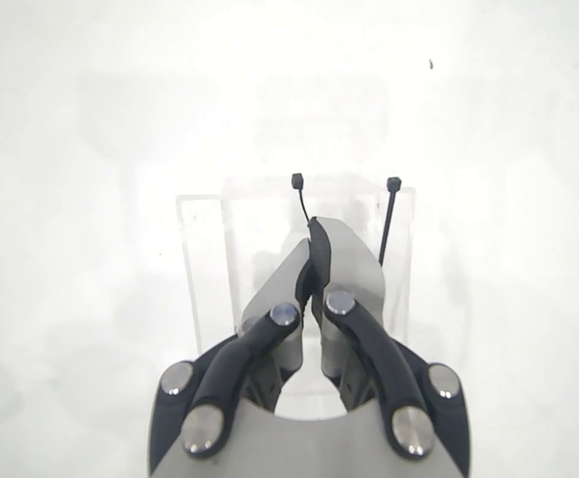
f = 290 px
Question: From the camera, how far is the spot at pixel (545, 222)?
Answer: 13.1 cm, roughly.

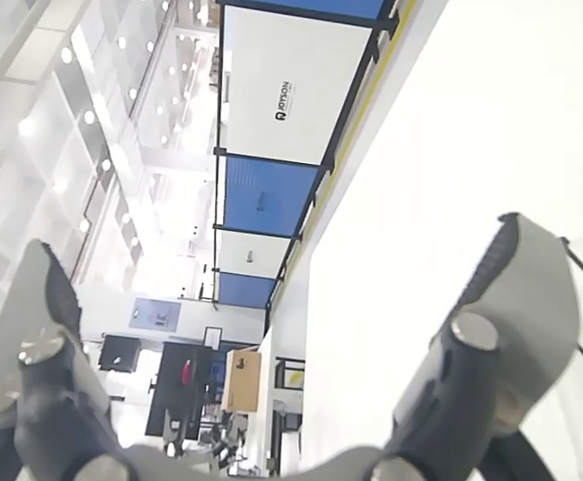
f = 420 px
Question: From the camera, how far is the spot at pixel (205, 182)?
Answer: 831.5 cm, roughly.

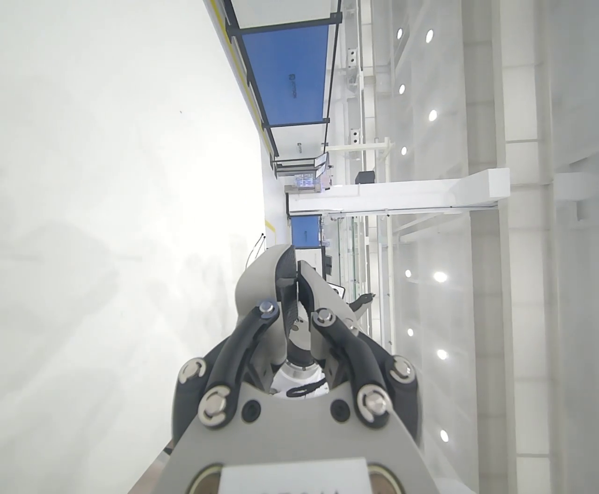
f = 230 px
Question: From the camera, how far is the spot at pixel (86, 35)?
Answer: 13.2 cm, roughly.

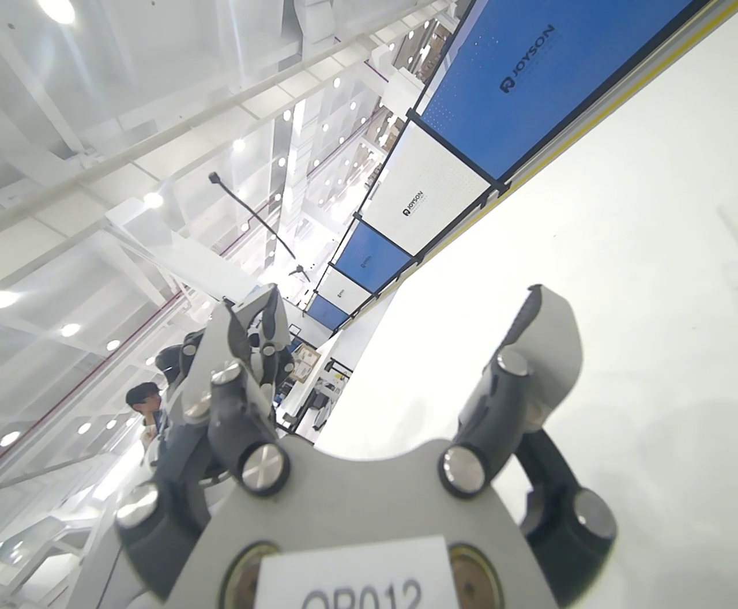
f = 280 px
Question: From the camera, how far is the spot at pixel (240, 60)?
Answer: 662.9 cm, roughly.

